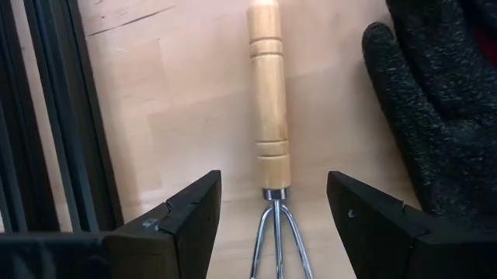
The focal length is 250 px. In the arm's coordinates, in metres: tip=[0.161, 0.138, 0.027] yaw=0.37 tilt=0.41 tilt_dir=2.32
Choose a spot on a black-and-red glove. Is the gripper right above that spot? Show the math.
Black-and-red glove: pixel (443, 116)
Where the gripper would land: (276, 180)
Gap right in the image ≈ 0.076 m
Gap up in the image ≈ 0.030 m
Image right, in the arm's axes = (cos(yaw), sin(yaw)) = (cos(0.37), sin(0.37)) = (0.932, 0.362)
Image up, in the arm's axes = (-sin(yaw), cos(yaw)) = (-0.362, 0.932)
Move = gap right × image right + gap up × image up = 0.076 × (0.932, 0.362) + 0.030 × (-0.362, 0.932) = (0.060, 0.055) m
New position = tip + move = (0.161, 0.138) + (0.060, 0.055) = (0.221, 0.193) m
Length of the move = √(0.060² + 0.055²) = 0.081 m
Lined up (within 0.02 m)? 0.081 ≥ 0.02, so no
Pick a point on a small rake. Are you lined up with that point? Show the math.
Small rake: pixel (267, 101)
Where the gripper would land: (276, 180)
Gap right in the image ≈ -0.004 m
Gap up in the image ≈ 0.039 m
Image right, in the arm's axes = (cos(yaw), sin(yaw)) = (cos(0.37), sin(0.37)) = (0.932, 0.362)
Image up, in the arm's axes = (-sin(yaw), cos(yaw)) = (-0.362, 0.932)
Move = gap right × image right + gap up × image up = -0.004 × (0.932, 0.362) + 0.039 × (-0.362, 0.932) = (-0.018, 0.035) m
New position = tip + move = (0.161, 0.138) + (-0.018, 0.035) = (0.143, 0.173) m
Length of the move = √((-0.018)² + 0.035²) = 0.039 m
Lined up (within 0.02 m)? 0.039 ≥ 0.02, so no
